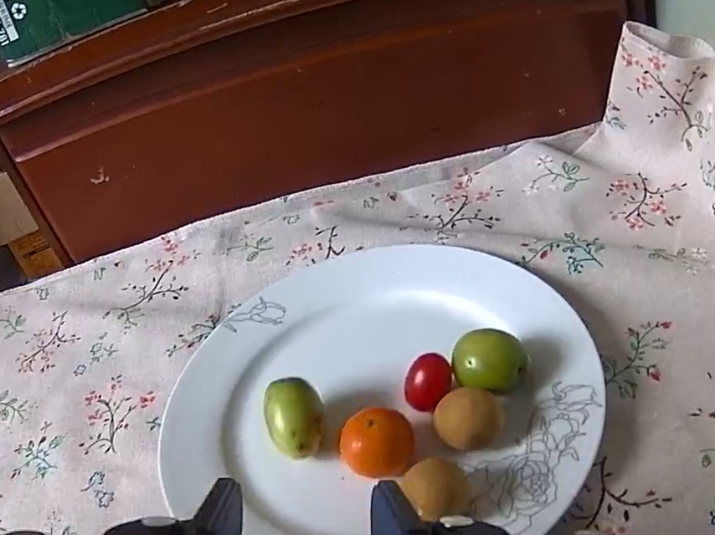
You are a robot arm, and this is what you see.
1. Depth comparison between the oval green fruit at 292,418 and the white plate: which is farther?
the white plate
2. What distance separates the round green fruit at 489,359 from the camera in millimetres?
252 mm
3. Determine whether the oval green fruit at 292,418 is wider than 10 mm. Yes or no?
yes
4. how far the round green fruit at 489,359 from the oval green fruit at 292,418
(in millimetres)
87 mm
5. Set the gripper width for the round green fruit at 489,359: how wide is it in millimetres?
33 mm
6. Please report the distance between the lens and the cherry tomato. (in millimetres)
266 mm
